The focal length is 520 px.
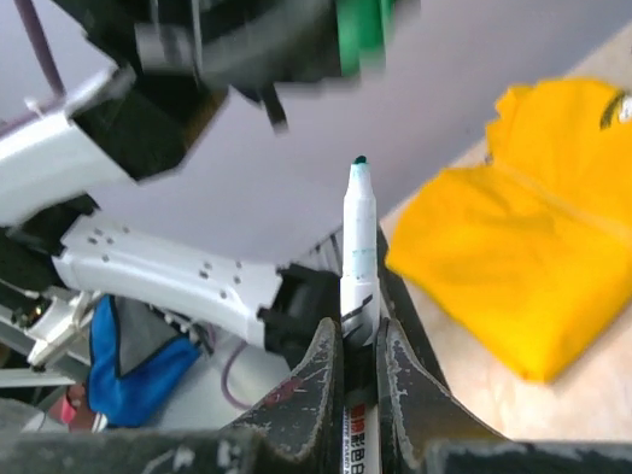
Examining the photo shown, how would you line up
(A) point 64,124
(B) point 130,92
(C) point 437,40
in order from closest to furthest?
(B) point 130,92
(A) point 64,124
(C) point 437,40

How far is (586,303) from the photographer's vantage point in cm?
38.5

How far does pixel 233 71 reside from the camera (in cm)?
17.4

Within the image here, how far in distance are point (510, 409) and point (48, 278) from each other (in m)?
0.412

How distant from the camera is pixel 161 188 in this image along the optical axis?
0.746 m

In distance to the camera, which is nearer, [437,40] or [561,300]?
[561,300]

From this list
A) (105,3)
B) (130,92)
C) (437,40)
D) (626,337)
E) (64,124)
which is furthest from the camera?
(437,40)

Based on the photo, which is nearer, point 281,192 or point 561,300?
point 561,300

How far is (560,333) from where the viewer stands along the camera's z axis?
1.267 feet

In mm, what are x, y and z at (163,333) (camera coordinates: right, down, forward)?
(-233, 151, 837)

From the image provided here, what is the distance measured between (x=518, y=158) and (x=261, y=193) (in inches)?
14.53

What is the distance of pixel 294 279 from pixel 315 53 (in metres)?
0.327

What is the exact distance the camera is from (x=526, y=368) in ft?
1.303

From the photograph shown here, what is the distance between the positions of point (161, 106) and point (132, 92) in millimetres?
16

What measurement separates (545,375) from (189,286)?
0.997 ft

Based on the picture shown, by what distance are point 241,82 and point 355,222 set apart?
0.261 feet

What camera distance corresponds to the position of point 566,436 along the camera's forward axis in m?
0.361

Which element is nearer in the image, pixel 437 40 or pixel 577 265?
pixel 577 265

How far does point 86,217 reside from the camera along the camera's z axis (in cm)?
48.7

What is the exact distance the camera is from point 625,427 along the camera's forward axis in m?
0.335

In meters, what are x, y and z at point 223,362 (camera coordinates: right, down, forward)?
(-0.133, 0.184, 0.779)

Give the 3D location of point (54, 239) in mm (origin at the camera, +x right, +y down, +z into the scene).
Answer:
(-217, 3, 467)

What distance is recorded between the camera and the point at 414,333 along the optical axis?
21.75 inches
